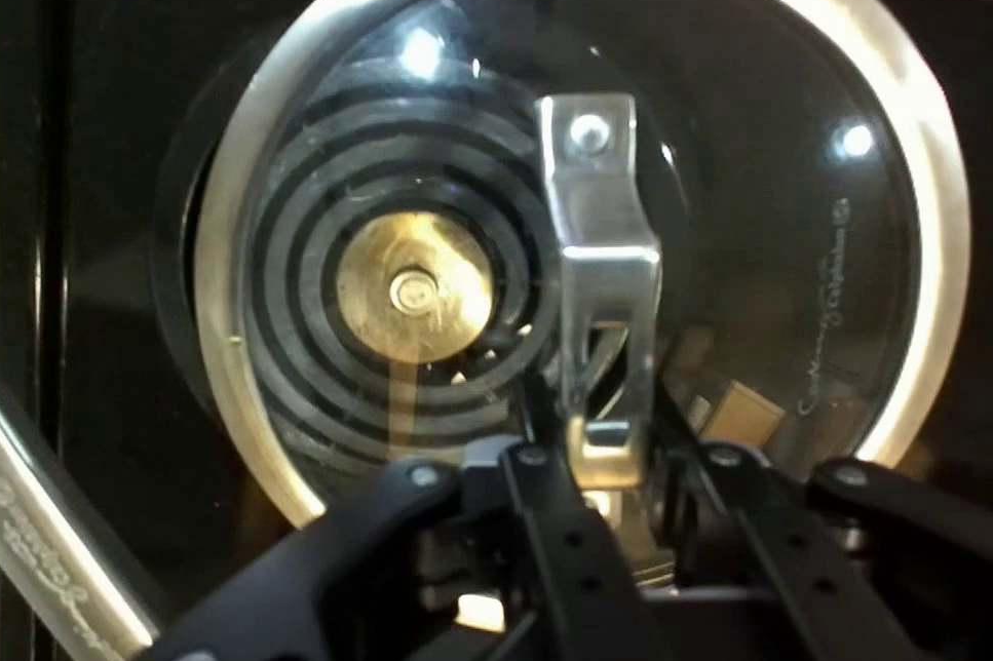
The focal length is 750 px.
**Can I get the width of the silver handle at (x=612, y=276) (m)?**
0.018

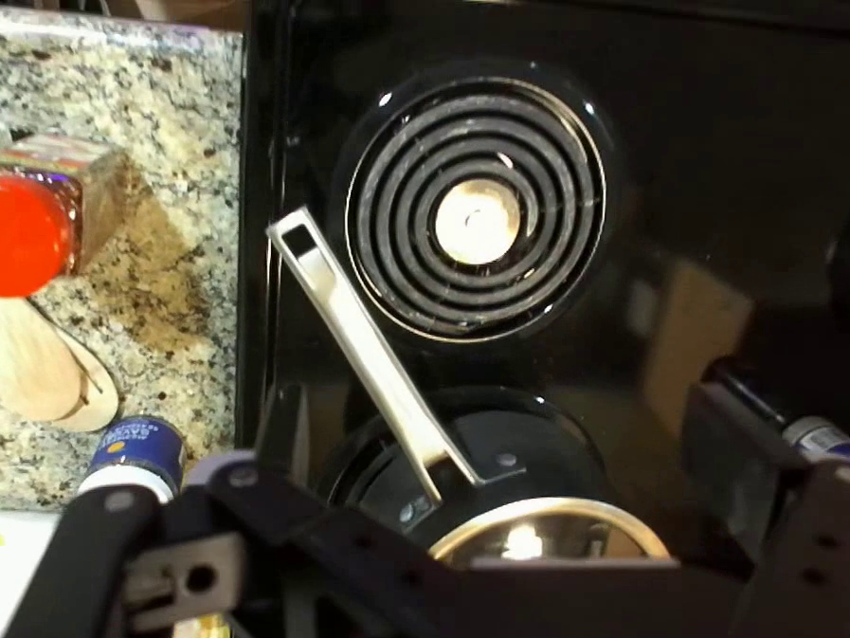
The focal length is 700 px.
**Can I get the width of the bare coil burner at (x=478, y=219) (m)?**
0.159

